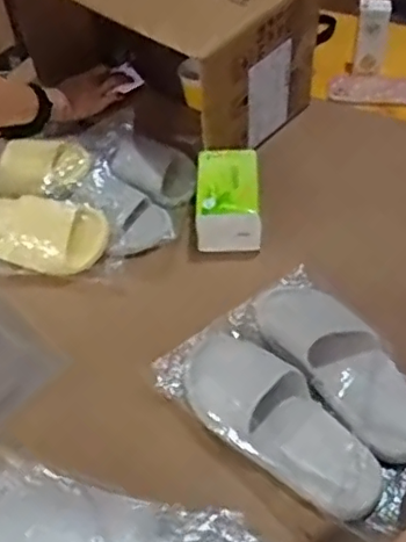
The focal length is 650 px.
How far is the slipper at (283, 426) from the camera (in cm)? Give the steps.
Edge pixels: (190, 353), (381, 494)
Real span across the view ≈ 27.4 cm
Apparent span = sqrt((381 - 190)^2 + (494 - 353)^2) = 237 px
Distance from the camera = focal length * real span / apparent span = 650 * 27.4 / 237 = 75.1 cm
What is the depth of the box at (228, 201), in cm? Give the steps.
Edge pixels: (227, 150), (229, 253)
Real span across the view ≈ 15.0 cm
Apparent span = sqrt((229 - 227)^2 + (253 - 150)^2) = 103 px
Distance from the camera = focal length * real span / apparent span = 650 * 15.0 / 103 = 94.7 cm
